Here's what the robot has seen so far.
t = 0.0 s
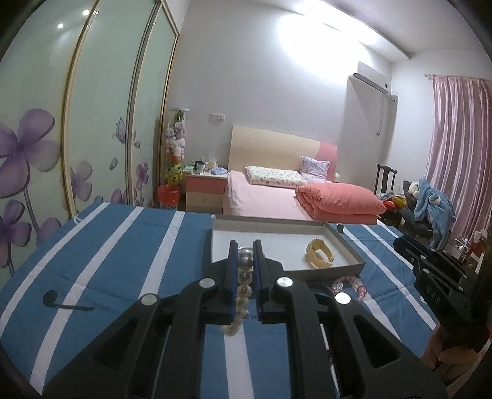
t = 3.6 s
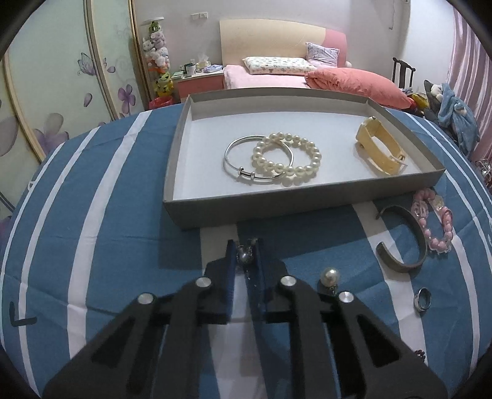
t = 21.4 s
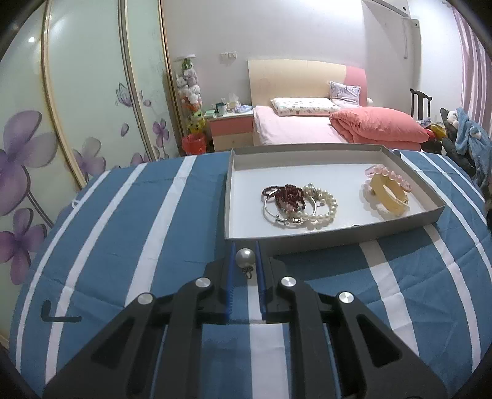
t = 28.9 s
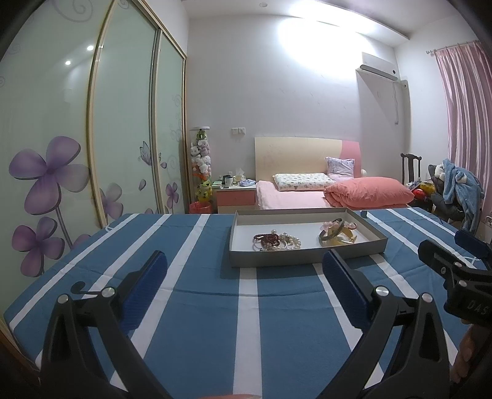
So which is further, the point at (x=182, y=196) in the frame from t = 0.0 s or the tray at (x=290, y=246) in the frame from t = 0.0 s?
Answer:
the point at (x=182, y=196) in the frame from t = 0.0 s
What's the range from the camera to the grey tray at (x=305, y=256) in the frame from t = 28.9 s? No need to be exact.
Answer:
0.3 m
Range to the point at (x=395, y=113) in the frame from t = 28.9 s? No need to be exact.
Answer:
2.1 m
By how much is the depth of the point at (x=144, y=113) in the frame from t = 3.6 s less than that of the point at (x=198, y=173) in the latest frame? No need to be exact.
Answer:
1.9 m
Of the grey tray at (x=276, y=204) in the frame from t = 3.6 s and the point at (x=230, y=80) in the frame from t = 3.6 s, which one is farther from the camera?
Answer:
the point at (x=230, y=80) in the frame from t = 3.6 s
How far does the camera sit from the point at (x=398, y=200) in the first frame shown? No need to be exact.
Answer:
1.9 m
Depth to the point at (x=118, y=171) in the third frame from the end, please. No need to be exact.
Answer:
0.2 m
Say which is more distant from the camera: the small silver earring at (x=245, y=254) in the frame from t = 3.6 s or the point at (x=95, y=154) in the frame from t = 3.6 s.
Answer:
the point at (x=95, y=154) in the frame from t = 3.6 s
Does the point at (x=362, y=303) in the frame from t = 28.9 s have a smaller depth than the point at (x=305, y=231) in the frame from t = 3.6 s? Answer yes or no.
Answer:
yes
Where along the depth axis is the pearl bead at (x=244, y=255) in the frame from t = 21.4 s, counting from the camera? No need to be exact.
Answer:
0.1 m
